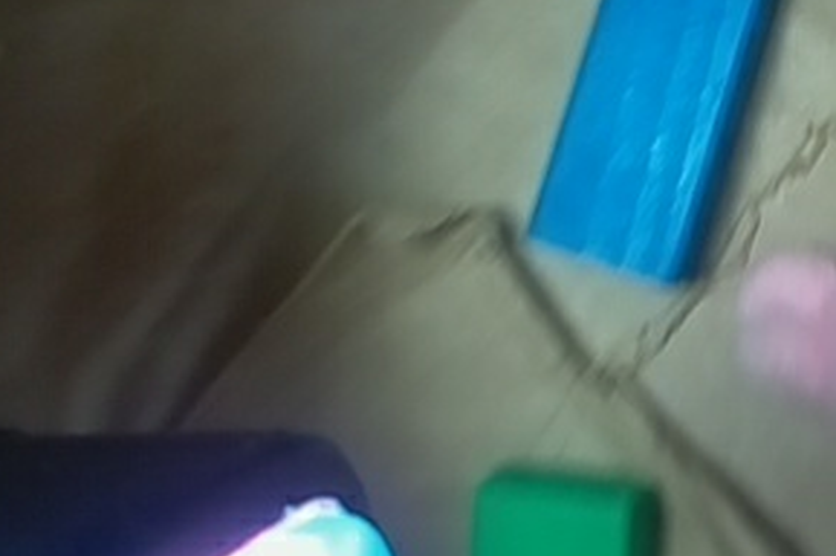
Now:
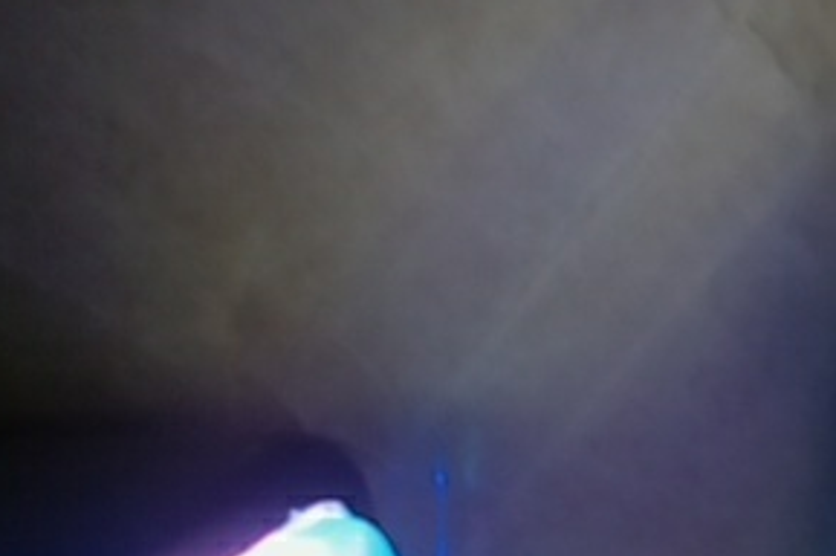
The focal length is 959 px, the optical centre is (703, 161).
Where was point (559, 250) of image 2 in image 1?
[462, 15]
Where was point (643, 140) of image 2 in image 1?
out of view
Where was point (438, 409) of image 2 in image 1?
[416, 79]
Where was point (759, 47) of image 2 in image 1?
out of view
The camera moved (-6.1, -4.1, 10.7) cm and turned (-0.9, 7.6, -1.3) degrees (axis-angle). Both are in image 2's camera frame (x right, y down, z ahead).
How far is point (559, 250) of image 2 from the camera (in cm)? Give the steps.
In image 1: (462, 15)
Lens distortion: small
Without the rotation = (462, 15) rotated by (0.9, -7.6, 1.3) degrees = (324, -14)
Parallax in y = -14 - 250 = -264 px
Pixels from centre = -14 - 161 = -175 px
Depth = (focal length * move down - pixels from centre * move ahead) / parallax = (959 * (-4.1) - (-175) * 10.7) / (-264) = (-3931.9 - (-1872.5)) / (-264) = -2059.4 / (-264) = 7.8 cm
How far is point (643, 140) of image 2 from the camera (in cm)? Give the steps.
In image 1: out of view, so can't triangulate
Depth by eye: about 7.7 cm
